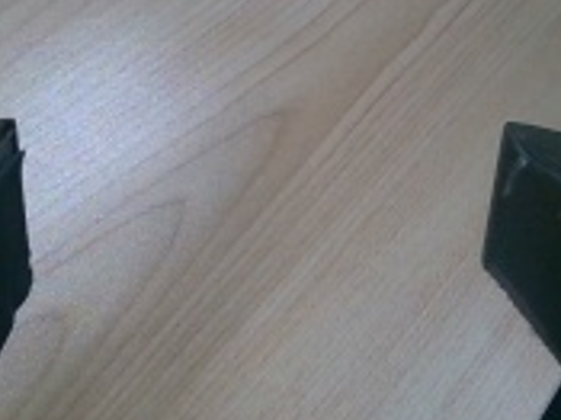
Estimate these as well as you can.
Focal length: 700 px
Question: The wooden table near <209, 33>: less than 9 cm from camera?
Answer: no

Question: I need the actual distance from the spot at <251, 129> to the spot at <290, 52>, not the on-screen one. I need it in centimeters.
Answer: approximately 2.9 cm

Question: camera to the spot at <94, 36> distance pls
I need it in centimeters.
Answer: approximately 18.1 cm

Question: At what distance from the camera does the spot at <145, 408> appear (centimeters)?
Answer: approximately 15.3 cm

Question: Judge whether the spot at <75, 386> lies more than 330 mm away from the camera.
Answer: no

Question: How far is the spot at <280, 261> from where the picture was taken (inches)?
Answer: approximately 6.9 in

